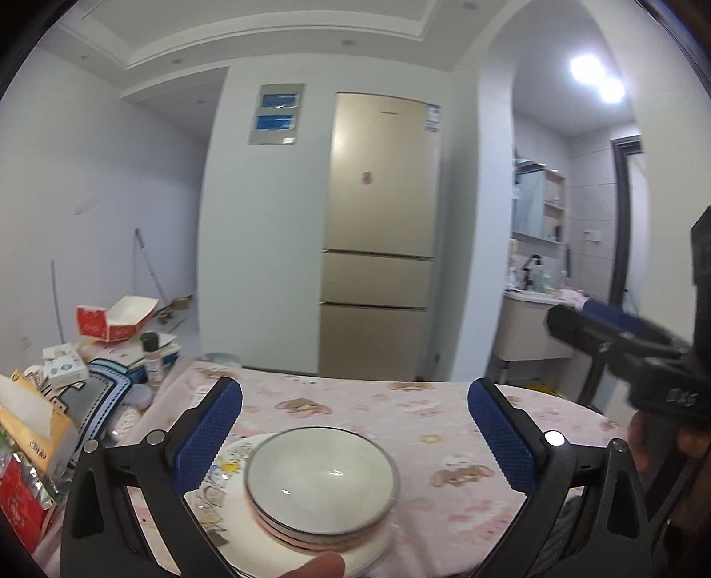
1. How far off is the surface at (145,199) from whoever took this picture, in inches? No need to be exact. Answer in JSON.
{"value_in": 87}
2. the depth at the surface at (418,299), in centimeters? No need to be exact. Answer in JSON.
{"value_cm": 132}
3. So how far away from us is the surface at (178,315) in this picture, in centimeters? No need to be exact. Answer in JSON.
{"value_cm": 295}
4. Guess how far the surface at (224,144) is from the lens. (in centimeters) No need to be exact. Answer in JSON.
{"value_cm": 153}
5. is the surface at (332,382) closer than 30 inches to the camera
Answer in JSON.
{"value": true}
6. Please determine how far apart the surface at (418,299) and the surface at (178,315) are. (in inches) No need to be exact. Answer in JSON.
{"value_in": 119}
